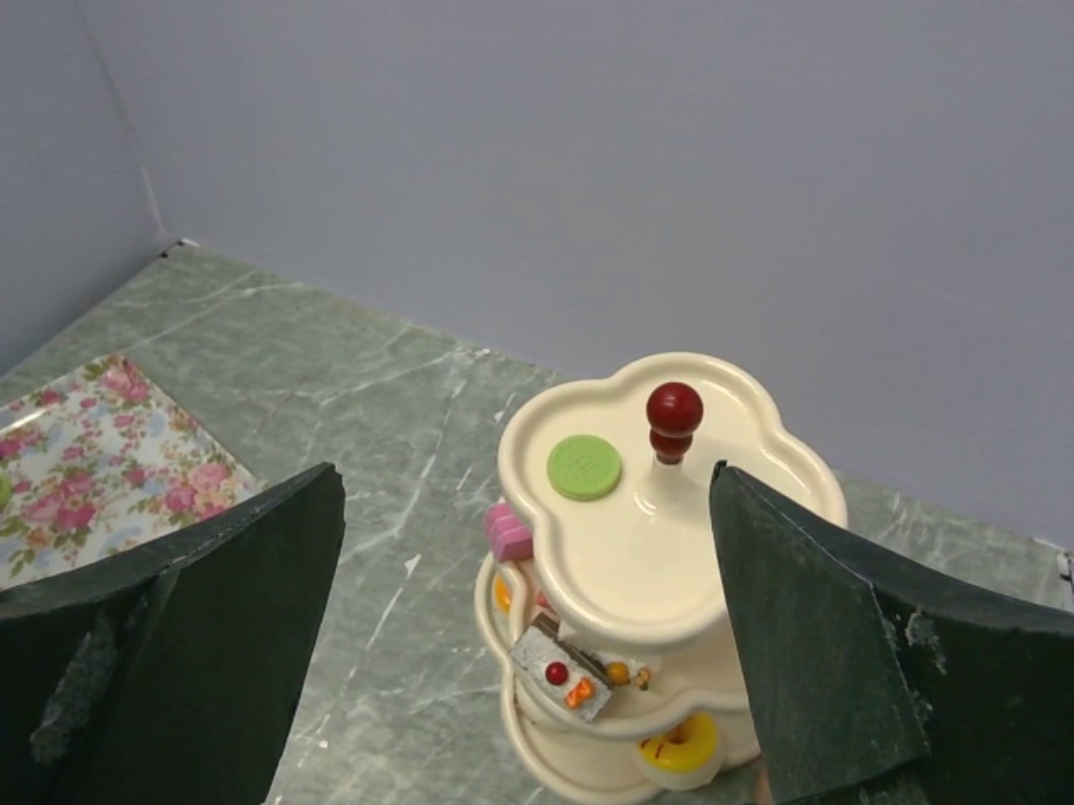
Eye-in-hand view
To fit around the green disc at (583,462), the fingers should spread 0.04 m.
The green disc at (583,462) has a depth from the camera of 0.40 m.
